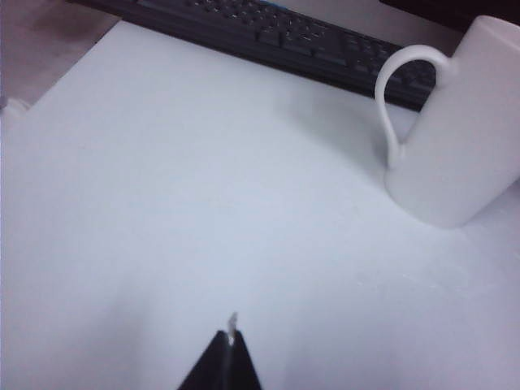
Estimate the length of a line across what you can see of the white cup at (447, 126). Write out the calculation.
Actual size ≈ 11.8 cm
Edges: (447, 57), (447, 227)
Apparent size = 227 − 57 = 170 px
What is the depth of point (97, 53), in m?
0.30
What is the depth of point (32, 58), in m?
0.35
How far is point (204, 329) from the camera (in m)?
0.16
